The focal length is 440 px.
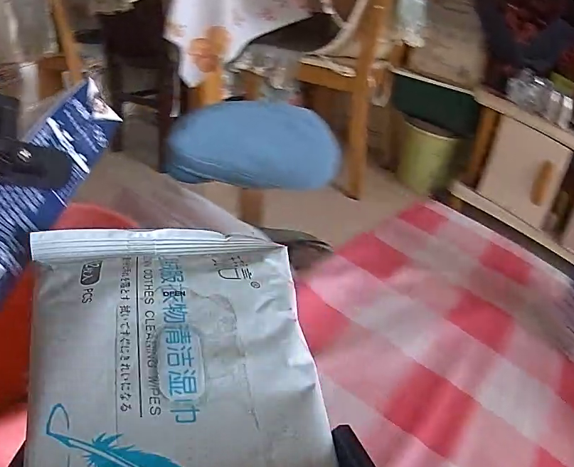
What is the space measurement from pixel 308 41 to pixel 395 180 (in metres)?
0.601

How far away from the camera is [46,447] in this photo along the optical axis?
0.255ft

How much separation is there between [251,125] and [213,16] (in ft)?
2.286

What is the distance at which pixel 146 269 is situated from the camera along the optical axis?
129 mm

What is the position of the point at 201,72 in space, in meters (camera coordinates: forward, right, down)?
(1.235, -0.231, -0.489)

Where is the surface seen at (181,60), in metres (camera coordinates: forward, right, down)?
(1.200, -0.284, -0.524)

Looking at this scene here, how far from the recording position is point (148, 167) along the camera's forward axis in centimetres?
148.8

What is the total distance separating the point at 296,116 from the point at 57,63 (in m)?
1.250

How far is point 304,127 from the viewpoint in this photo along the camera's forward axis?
67.0cm

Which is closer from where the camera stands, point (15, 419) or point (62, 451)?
point (62, 451)

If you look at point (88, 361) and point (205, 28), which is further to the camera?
point (205, 28)

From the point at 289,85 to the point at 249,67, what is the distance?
0.142 metres

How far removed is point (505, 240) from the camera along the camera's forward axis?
45.5 cm

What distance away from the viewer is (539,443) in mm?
236

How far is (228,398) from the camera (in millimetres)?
100

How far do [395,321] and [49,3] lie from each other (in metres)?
1.515

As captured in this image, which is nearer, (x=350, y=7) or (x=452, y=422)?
(x=452, y=422)

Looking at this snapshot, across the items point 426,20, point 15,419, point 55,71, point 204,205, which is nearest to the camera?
point 15,419

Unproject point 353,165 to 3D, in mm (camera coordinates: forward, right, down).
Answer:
(1402, 218, -223)

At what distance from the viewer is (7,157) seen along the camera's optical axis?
13.1 cm

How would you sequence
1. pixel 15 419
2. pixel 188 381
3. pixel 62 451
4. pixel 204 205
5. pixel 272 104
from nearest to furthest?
pixel 62 451
pixel 188 381
pixel 15 419
pixel 204 205
pixel 272 104

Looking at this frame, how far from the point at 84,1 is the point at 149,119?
69.8 cm

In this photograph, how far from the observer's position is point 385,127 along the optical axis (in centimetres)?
164.1
